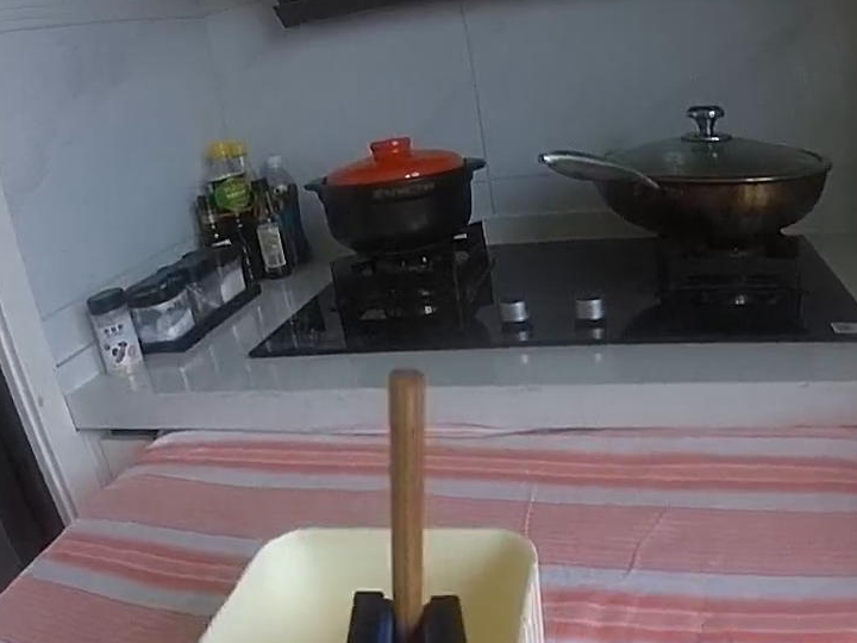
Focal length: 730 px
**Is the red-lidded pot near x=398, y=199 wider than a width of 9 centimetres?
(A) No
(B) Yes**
B

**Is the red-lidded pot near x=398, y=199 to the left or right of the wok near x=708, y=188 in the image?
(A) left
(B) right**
A

